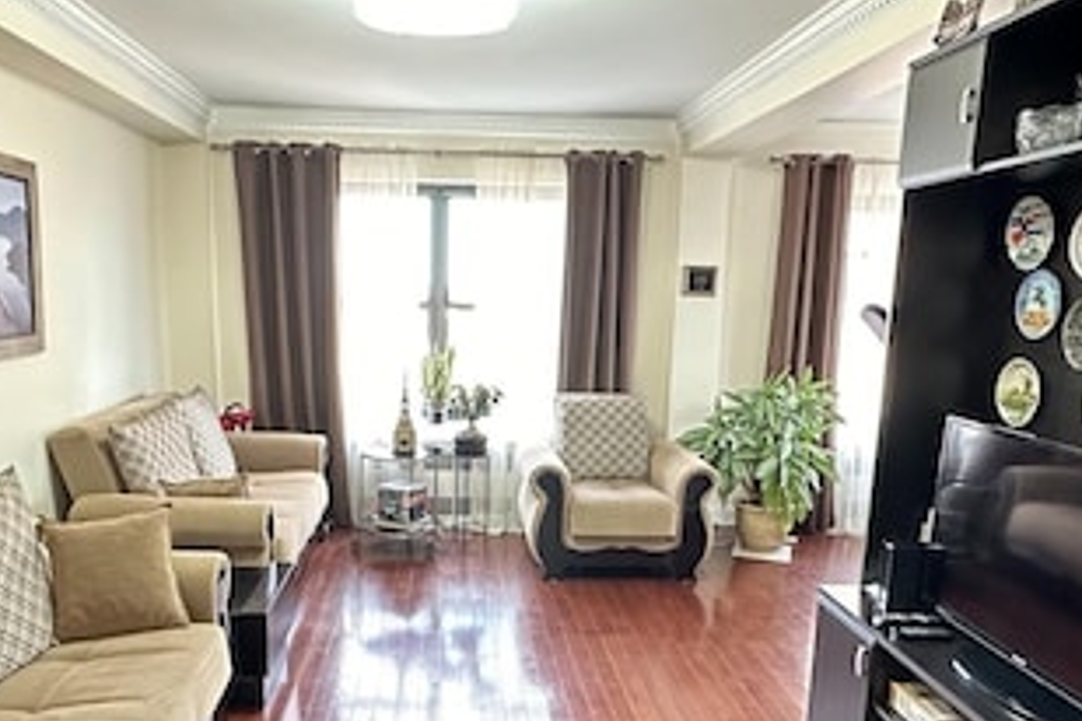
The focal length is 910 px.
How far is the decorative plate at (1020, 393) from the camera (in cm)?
244.4
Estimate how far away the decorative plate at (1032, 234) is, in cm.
238.5
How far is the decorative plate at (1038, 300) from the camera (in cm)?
235.5
